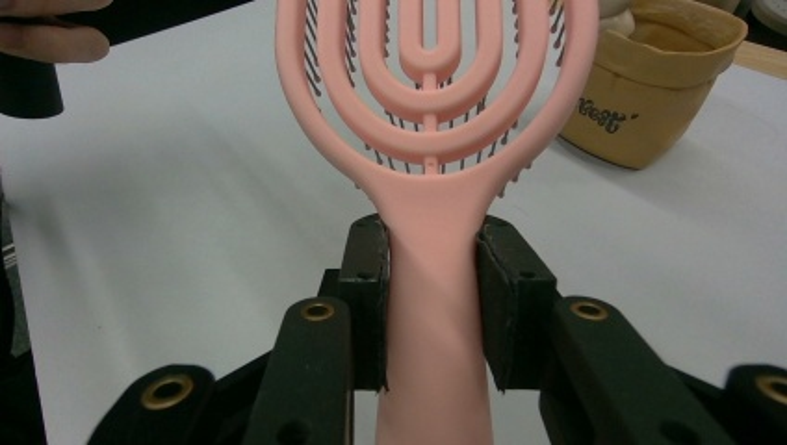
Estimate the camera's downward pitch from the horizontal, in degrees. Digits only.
49
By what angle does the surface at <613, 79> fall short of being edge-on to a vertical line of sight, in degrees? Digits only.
3
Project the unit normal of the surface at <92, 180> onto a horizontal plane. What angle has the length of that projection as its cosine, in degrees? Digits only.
90
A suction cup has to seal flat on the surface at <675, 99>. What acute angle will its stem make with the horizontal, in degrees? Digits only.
1
